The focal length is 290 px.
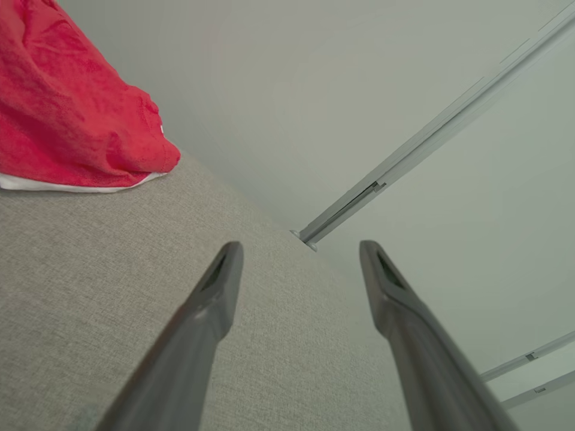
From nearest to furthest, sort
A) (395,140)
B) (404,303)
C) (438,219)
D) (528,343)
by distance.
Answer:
(404,303)
(395,140)
(438,219)
(528,343)

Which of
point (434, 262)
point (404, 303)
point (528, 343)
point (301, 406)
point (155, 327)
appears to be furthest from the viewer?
point (528, 343)

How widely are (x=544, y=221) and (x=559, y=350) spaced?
66.2 centimetres

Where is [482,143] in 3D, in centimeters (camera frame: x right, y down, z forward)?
(47.1, -17.4, 68.3)

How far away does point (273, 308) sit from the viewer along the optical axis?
1.005ft

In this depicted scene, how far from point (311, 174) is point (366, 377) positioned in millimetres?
498

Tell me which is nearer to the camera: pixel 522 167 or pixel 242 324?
pixel 242 324

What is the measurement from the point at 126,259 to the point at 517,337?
1342 mm

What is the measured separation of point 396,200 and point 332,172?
0.194 m

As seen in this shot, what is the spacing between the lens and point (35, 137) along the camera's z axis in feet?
0.655

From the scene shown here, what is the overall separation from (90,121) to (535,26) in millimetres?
788

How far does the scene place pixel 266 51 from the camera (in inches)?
23.98

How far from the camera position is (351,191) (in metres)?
0.759

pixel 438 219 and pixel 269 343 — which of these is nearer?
pixel 269 343

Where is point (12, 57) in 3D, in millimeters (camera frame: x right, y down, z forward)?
(-167, -96, 184)

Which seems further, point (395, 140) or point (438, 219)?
point (438, 219)

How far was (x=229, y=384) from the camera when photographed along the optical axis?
0.216 metres

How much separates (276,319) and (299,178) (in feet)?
1.608

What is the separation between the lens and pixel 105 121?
0.246 m

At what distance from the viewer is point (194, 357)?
68 millimetres

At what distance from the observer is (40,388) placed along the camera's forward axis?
14.7 cm

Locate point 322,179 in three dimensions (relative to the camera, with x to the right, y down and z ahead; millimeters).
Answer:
(89, -89, 745)

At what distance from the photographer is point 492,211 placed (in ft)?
2.529
